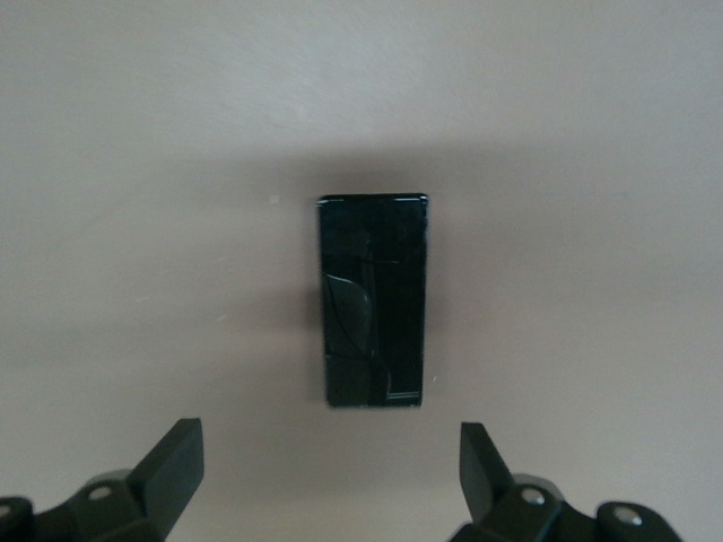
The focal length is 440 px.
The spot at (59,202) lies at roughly 275 mm from the camera.
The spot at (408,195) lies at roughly 275 mm from the camera.
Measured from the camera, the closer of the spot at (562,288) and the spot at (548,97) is the spot at (548,97).
